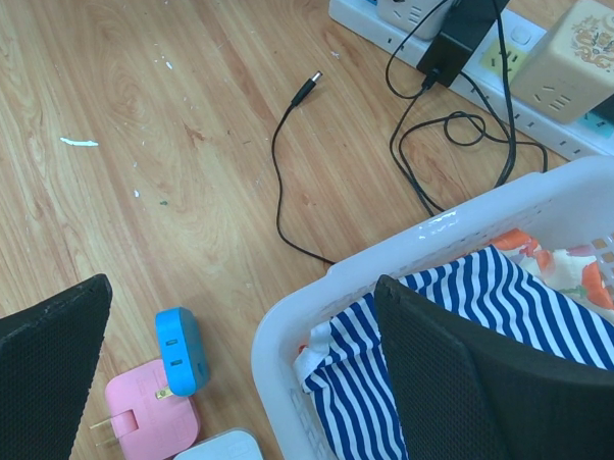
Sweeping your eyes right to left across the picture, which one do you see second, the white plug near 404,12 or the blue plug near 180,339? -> the blue plug
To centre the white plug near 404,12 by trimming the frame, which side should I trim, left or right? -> left
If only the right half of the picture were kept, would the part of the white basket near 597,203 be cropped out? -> no
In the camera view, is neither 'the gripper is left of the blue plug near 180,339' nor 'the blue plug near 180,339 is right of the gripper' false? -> no
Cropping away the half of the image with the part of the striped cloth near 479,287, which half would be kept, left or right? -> left
